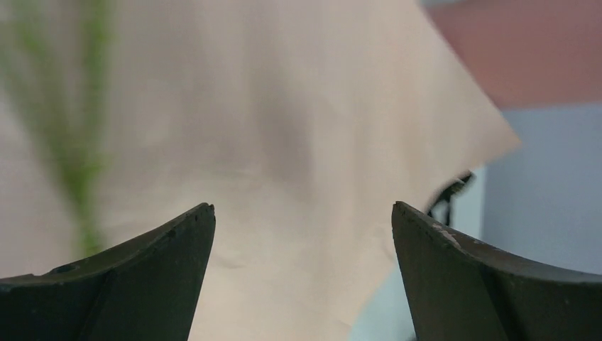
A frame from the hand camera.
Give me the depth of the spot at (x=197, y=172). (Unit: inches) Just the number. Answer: 7.6
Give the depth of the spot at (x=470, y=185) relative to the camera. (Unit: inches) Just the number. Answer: 19.8
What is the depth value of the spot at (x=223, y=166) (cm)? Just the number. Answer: 20.4
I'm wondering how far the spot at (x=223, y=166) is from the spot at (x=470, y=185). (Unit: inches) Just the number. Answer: 17.4
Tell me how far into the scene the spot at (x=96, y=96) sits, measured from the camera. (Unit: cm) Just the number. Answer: 15.4
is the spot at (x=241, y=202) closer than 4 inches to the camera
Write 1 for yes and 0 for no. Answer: 0
